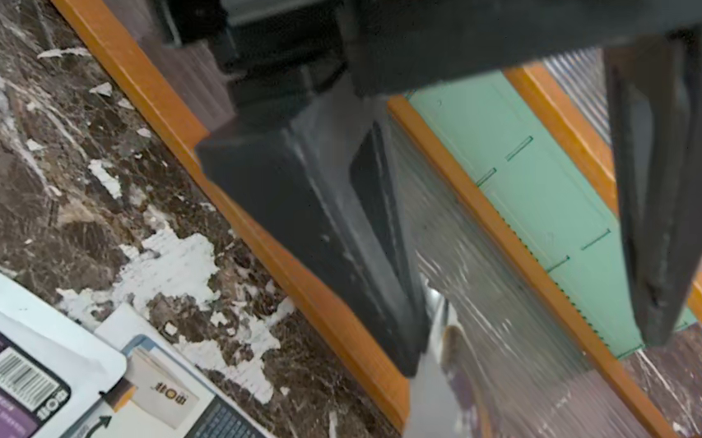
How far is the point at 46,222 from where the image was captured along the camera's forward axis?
0.247 metres

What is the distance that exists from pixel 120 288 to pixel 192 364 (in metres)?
0.044

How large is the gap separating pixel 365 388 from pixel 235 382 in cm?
6.6

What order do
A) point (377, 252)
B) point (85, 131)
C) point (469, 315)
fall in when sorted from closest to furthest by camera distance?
point (377, 252)
point (85, 131)
point (469, 315)

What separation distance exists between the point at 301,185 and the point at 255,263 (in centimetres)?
20.0

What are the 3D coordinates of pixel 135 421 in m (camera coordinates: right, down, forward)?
(-0.082, 0.072, 0.220)

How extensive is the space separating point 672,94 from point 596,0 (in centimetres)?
2.2

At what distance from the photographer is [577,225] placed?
1.291 ft

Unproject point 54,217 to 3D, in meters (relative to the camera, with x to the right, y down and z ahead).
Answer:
(-0.127, -0.001, 0.250)

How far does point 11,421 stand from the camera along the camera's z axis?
0.192 metres

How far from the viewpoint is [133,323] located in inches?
9.52

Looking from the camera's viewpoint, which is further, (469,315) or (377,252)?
(469,315)

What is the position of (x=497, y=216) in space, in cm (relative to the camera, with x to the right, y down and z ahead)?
(11.3, -0.2, 41.4)

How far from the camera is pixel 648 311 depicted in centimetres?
12.5

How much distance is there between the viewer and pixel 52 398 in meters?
0.202

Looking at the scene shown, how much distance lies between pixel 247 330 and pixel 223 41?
0.194m

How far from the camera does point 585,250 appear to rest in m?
0.401

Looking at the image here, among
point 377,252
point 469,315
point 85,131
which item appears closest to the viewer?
point 377,252

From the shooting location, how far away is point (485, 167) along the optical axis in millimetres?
403

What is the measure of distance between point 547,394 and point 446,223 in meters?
0.131

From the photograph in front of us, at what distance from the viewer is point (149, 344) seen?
0.237m
